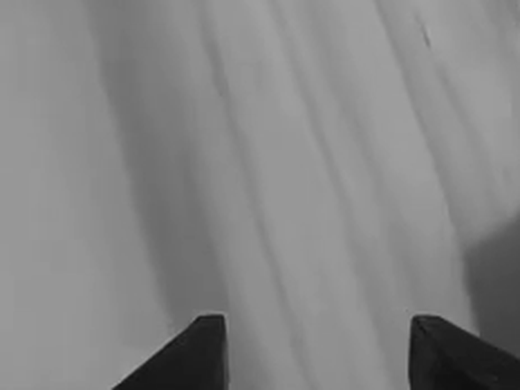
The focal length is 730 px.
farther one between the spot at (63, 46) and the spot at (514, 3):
the spot at (514, 3)
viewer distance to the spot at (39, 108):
11.7 inches
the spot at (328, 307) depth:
12.5 inches
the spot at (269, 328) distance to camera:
12.1 inches
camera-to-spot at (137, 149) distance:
12.1 inches
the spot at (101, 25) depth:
12.5 inches
